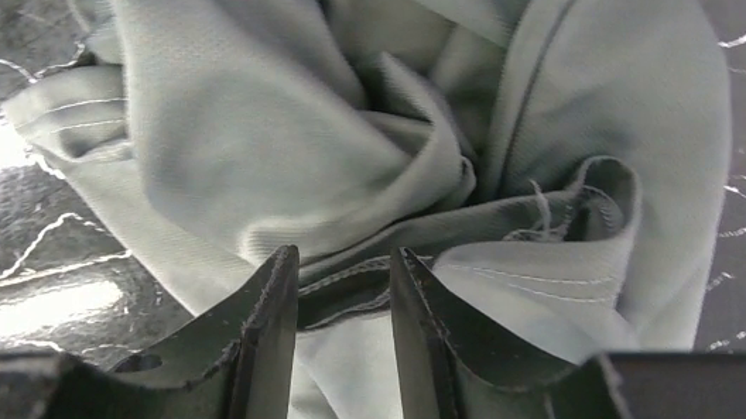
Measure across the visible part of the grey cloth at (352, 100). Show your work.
True size ≈ 23.7 cm
Opposite edges: (12, 100), (728, 100)
Apparent size = 728 − 12 = 716 px
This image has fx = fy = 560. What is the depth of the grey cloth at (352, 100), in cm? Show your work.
Depth = focal length × true size / apparent size = 560 × 23.7 / 716 = 18.5 cm
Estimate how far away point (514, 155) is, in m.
0.172
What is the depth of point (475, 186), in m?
0.178
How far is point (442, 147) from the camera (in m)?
0.148
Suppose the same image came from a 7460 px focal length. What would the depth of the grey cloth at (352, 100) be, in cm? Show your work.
Depth = focal length × true size / apparent size = 7460 × 23.7 / 716 = 246.9 cm
